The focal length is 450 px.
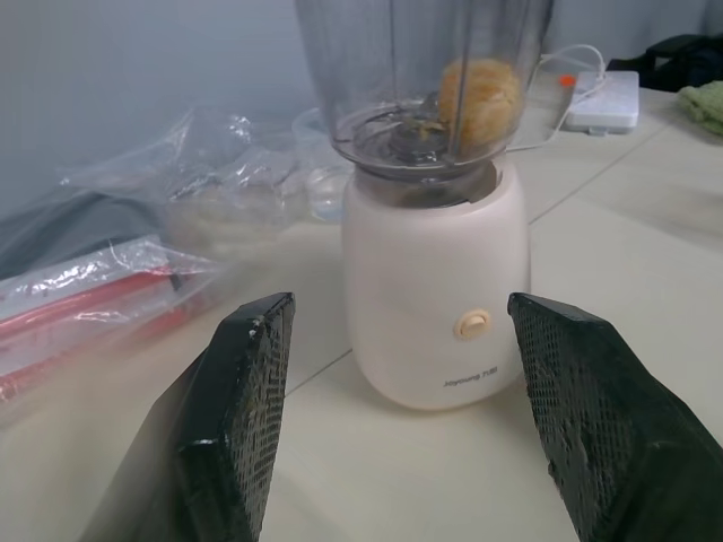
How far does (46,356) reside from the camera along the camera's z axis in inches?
14.17

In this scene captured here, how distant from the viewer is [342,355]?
1.188 ft

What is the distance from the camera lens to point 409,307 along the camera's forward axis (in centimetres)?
26.7

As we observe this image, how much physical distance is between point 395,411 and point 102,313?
26.6cm

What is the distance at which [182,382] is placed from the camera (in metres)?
0.068

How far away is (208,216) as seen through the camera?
1.629ft

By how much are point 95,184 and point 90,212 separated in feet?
0.114

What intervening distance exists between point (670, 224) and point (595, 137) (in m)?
0.215

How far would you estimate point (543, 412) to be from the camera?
0.087 metres

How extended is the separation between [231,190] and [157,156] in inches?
3.67

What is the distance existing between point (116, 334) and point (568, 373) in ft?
1.289

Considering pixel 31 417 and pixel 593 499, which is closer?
pixel 593 499

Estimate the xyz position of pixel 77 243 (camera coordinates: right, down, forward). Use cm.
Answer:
(-27.3, -2.7, 42.7)

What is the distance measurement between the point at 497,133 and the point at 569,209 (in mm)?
292

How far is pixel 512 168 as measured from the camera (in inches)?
10.18

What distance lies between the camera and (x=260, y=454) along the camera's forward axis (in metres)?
0.070

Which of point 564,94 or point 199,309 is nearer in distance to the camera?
point 199,309

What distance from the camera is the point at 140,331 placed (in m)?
0.395

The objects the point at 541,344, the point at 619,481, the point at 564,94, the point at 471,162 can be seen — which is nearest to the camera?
the point at 619,481

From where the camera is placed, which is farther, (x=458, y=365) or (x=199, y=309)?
(x=199, y=309)

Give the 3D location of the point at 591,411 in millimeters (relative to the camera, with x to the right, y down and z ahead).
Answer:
(36, 22, 68)

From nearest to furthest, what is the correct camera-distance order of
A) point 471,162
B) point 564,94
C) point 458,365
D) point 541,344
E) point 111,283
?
point 541,344, point 471,162, point 458,365, point 111,283, point 564,94

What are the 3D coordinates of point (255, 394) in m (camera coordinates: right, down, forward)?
(-0.016, 0.019, 0.069)
